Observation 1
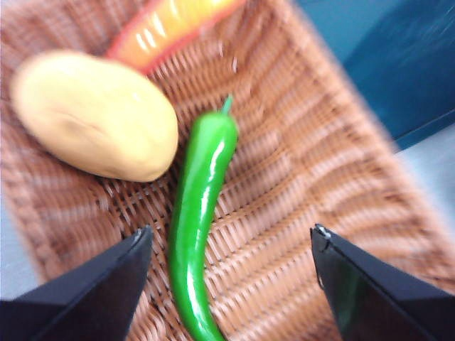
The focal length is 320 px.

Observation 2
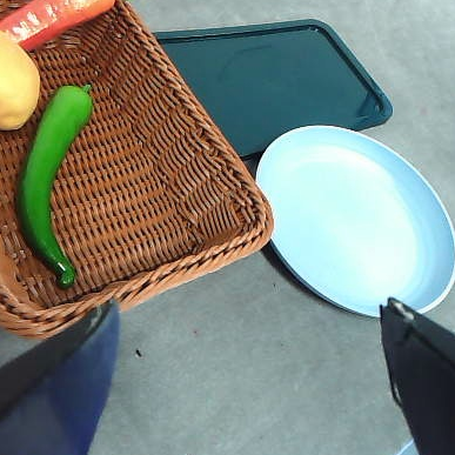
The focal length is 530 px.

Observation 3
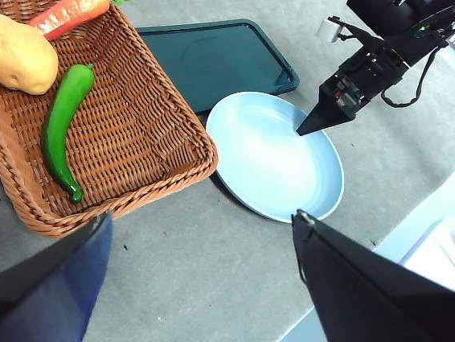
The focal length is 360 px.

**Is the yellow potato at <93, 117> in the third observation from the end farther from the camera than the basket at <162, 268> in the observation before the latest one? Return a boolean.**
false

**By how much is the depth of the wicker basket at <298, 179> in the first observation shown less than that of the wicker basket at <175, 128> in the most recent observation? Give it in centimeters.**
16.0cm

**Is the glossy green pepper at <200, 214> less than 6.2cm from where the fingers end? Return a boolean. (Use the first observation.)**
false

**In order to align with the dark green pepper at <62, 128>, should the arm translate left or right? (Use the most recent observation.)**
left

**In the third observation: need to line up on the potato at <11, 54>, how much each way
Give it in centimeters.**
18.4cm to the left and 3.4cm up

